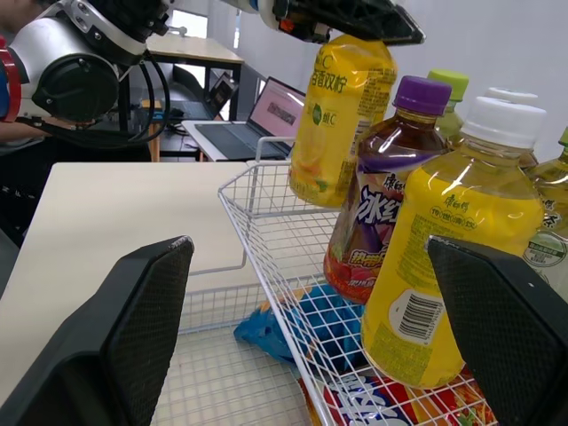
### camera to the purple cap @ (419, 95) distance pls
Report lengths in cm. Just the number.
18.6

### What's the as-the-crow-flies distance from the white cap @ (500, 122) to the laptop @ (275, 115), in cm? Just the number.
118.5

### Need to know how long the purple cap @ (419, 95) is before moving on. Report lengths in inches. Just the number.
1.1

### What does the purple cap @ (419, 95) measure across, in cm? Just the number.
1.7

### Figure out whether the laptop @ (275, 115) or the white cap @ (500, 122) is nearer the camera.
white cap

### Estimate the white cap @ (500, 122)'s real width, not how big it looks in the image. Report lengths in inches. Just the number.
0.6

